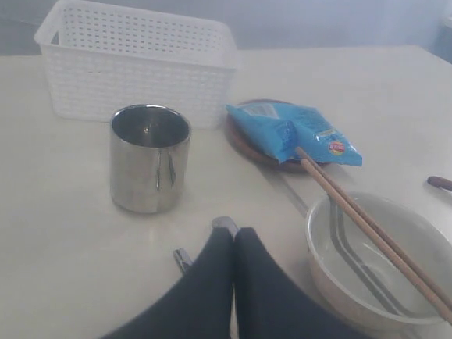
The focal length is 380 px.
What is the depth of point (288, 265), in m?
0.344
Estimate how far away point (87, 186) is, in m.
0.375
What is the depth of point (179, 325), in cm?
6.3
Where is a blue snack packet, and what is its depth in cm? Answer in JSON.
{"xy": [279, 127], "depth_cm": 42.5}
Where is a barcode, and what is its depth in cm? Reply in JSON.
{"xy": [257, 109], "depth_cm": 46.7}
